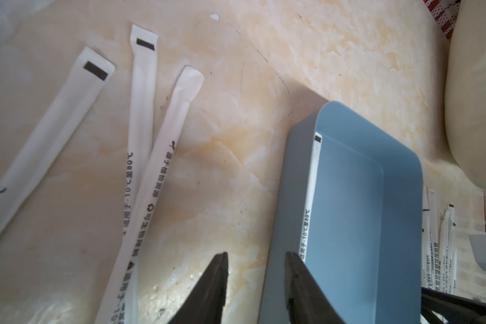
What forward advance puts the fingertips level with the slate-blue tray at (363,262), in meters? 0.076 meters
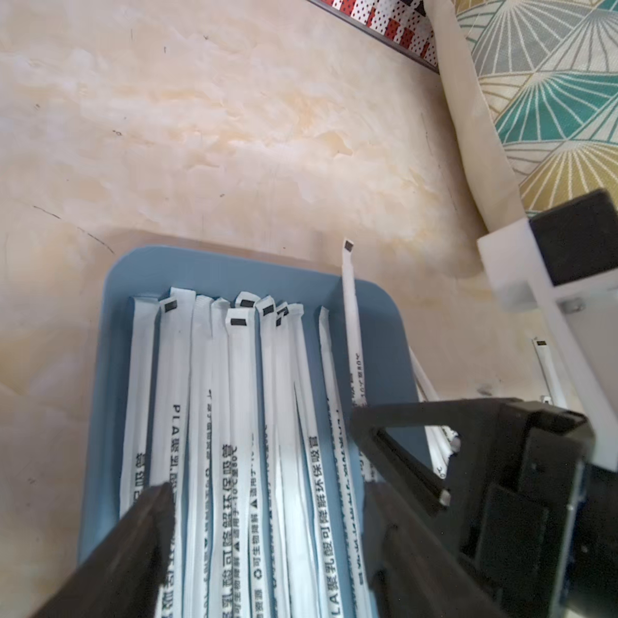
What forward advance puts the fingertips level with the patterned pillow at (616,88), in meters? 0.273 meters
